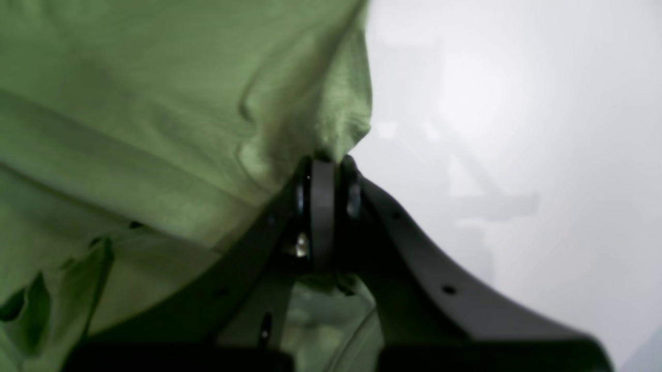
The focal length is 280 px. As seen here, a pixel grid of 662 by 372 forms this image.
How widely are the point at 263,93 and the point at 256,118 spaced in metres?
0.01

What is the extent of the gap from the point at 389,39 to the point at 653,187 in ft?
0.66

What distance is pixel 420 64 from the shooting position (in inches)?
6.64

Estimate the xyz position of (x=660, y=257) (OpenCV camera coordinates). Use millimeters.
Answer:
(228, 49, 192)

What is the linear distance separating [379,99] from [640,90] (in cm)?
17.0

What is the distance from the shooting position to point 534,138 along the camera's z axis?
177 millimetres

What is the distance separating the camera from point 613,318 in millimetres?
195

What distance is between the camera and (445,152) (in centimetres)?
17.5

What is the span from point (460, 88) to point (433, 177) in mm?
57

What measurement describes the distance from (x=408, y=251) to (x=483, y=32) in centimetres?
16.7

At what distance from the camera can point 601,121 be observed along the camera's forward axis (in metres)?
0.18

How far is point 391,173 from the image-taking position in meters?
0.17

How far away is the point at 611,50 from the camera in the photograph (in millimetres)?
175

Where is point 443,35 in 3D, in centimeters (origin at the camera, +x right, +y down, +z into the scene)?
(6.7, -9.0, 16.8)

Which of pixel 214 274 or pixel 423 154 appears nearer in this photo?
pixel 214 274

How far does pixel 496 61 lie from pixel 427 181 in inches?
3.33

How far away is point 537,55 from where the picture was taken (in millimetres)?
174

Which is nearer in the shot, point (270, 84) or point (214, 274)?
point (214, 274)

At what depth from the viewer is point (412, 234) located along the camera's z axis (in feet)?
0.24

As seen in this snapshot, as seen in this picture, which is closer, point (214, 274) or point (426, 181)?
point (214, 274)

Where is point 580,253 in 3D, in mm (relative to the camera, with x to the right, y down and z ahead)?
(165, 45, 187)
